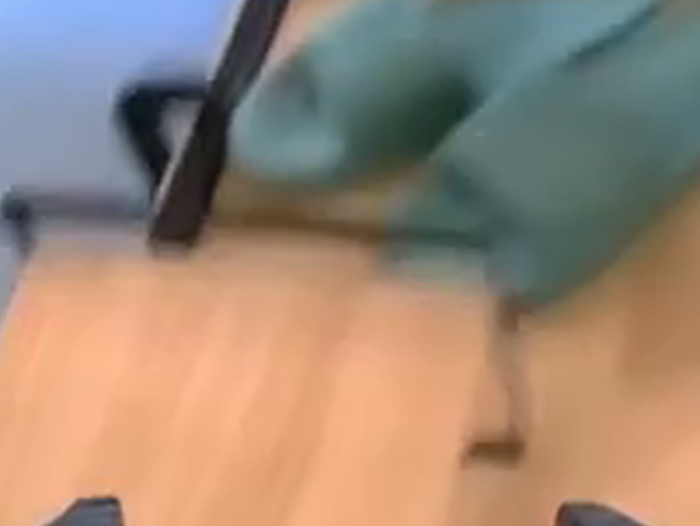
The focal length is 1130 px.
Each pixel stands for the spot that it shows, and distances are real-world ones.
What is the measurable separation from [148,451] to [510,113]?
0.909 ft

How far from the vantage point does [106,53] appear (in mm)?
2135

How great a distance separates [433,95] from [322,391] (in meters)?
0.262

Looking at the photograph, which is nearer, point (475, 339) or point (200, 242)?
point (475, 339)

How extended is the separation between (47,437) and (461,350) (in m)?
0.160

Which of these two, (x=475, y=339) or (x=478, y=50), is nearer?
(x=475, y=339)

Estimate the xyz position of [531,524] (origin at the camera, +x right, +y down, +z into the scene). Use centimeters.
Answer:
(8.2, 12.1, 52.0)

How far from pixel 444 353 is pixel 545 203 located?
177 millimetres

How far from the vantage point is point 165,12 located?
7.128 feet

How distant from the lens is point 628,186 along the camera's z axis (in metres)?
0.569

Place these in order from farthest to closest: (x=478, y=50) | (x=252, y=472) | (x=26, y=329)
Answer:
(x=478, y=50)
(x=26, y=329)
(x=252, y=472)

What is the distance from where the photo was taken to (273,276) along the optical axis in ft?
1.454

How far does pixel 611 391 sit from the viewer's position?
1.822ft

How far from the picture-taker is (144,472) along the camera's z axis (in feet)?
1.322

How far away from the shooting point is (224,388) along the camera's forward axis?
41.8 cm

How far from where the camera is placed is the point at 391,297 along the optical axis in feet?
1.401

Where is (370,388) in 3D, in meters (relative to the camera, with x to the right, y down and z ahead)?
(0.007, 0.046, 0.407)

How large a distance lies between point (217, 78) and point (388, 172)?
134 millimetres

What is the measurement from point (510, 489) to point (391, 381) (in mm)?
154

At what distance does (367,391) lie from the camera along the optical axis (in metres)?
0.406

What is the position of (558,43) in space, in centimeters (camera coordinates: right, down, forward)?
(11.2, -11.9, 64.3)

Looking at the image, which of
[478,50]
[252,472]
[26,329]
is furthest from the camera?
[478,50]

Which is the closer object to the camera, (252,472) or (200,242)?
(252,472)
